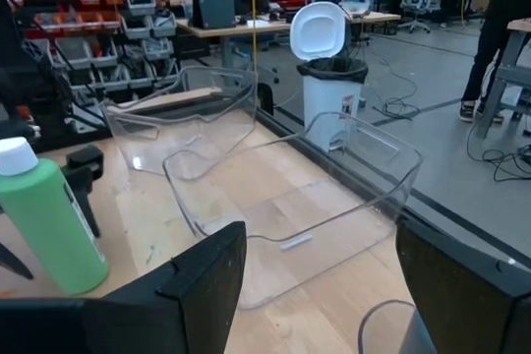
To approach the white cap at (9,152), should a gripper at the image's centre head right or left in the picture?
left
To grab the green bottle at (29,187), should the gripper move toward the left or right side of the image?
left
